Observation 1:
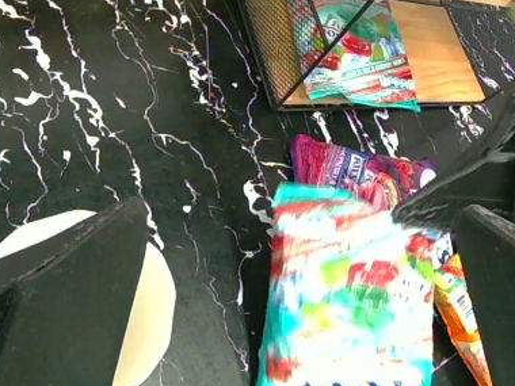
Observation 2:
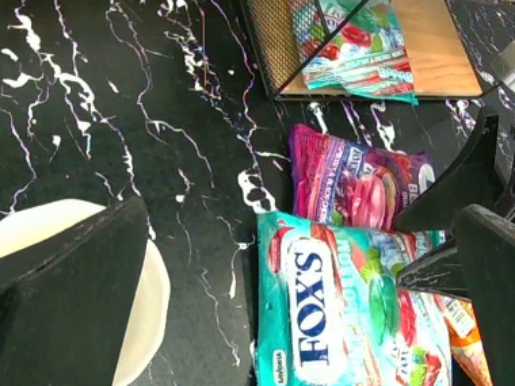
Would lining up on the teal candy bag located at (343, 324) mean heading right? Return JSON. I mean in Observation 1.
{"value": true}

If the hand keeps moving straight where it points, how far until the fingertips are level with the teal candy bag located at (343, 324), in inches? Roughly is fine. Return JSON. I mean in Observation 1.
{"value_in": 2}

